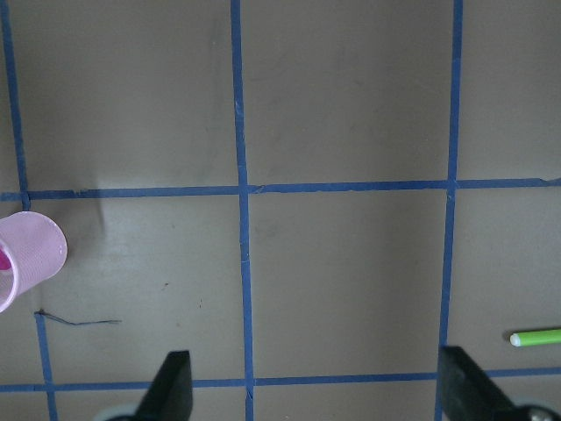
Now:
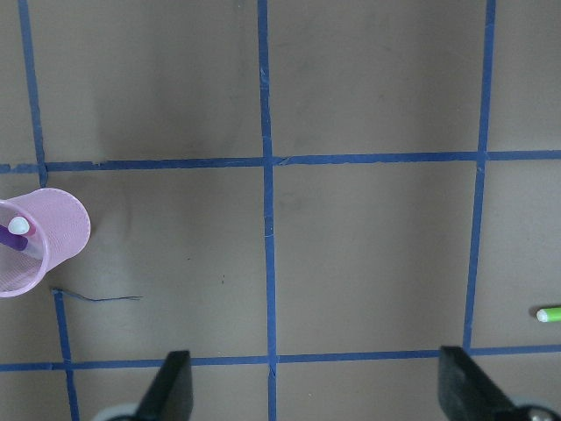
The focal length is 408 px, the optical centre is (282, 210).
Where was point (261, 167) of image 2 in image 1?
[237, 195]
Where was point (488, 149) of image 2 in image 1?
[458, 178]
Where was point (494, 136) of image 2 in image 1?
[463, 165]
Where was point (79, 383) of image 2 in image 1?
[60, 405]
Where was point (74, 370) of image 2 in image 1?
[56, 392]
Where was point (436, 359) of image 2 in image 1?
[412, 382]
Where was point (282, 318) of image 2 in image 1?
[259, 342]
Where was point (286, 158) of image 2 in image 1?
[260, 186]
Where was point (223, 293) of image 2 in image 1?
[200, 317]
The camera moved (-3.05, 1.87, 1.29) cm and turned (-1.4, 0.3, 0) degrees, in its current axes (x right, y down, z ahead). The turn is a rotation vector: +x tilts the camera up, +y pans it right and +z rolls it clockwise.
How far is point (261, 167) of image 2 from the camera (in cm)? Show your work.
Match in image 1: (237, 195)
Lens distortion: small
With the camera's turn undone = (237, 195) rotated by (1.4, -0.3, 0) degrees = (235, 185)
Disparity in x = 235 - 261 = -26 px
Pixels from centre = 235 - 282 = -47 px
Depth = (focal length · move right - pixels from centre · move ahead) / disparity = (408 · (-3.05) - (-47) · 1.29) / (-26) = (-1244.4 - (-60.63)) / (-26) = -1183.77 / (-26) = 45.5 cm
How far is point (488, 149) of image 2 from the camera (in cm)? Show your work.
Match in image 1: (458, 178)
Lens distortion: small
With the camera's turn undone = (458, 178) rotated by (1.4, -0.3, 0) degrees = (456, 168)
Disparity in x = 456 - 488 = -32 px
Pixels from centre = 456 - 282 = 174 px
Depth = (focal length · move right - pixels from centre · move ahead) / disparity = (408 · (-3.05) - 174 · 1.29) / (-32) = (-1244.4 - 224.46) / (-32) = -1468.86 / (-32) = 45.9 cm
